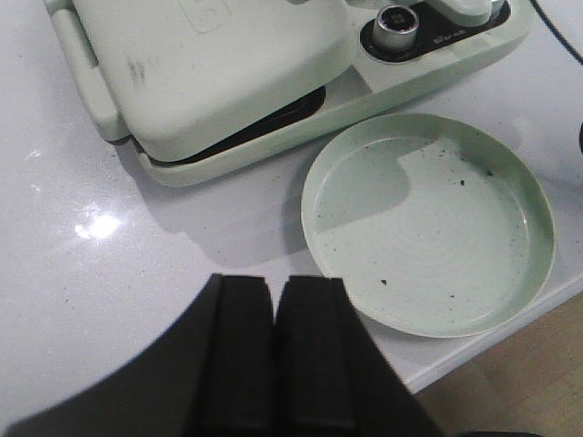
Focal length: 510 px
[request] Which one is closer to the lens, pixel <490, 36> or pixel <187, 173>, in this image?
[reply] Pixel <187, 173>.
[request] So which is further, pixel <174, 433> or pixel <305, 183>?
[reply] Pixel <305, 183>.
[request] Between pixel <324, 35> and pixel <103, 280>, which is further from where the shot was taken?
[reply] Pixel <103, 280>.
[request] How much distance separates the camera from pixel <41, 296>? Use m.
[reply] ~0.368 m.
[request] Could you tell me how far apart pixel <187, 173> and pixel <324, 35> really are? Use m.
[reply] ~0.132 m.
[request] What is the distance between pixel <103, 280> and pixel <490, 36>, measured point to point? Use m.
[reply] ~0.357 m.
